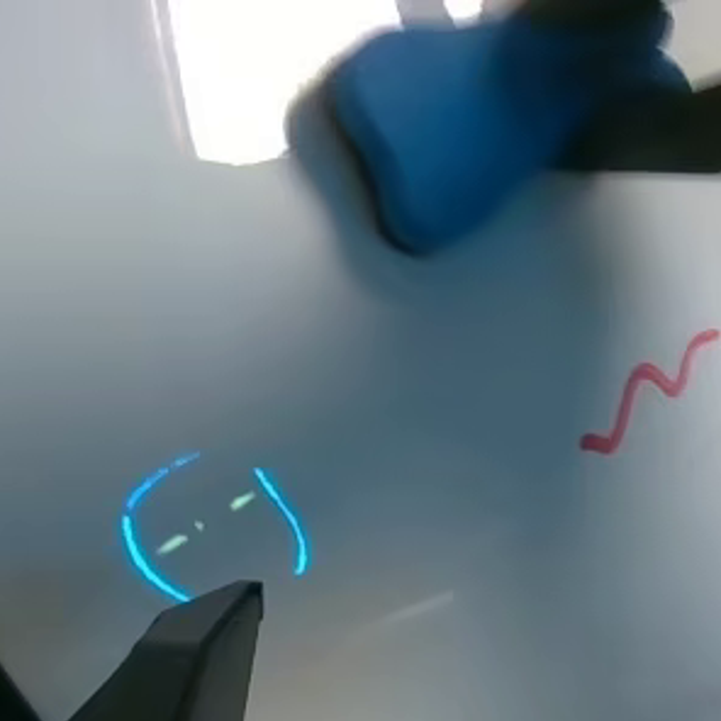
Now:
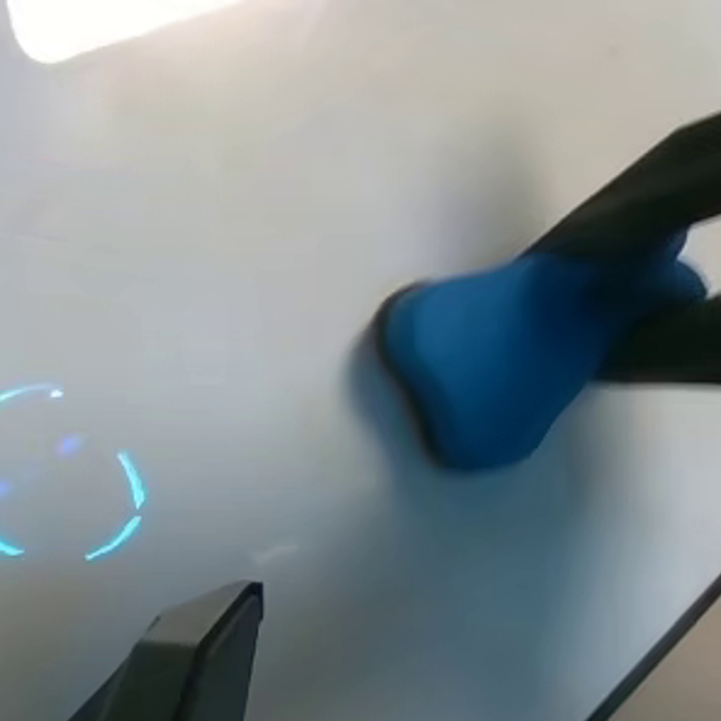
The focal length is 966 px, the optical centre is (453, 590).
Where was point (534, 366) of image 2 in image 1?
moved
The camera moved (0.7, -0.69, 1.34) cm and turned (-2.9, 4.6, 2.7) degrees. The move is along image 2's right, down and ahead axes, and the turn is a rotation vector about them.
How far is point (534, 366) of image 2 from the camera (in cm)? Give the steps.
In image 1: it moved, so can't triangulate
Depth ≈ 19.8 cm
